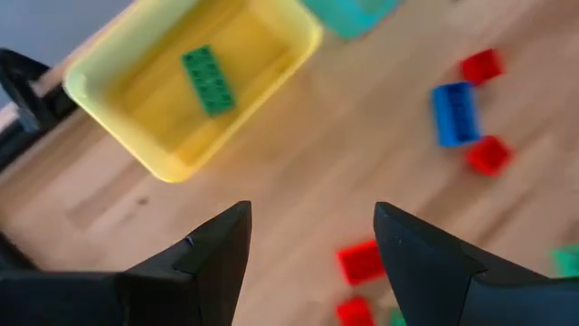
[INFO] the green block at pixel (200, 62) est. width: 28mm
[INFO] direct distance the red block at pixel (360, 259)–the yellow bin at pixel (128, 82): 296mm
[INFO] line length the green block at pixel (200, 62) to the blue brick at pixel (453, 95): 262mm
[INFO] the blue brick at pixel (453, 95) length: 66mm
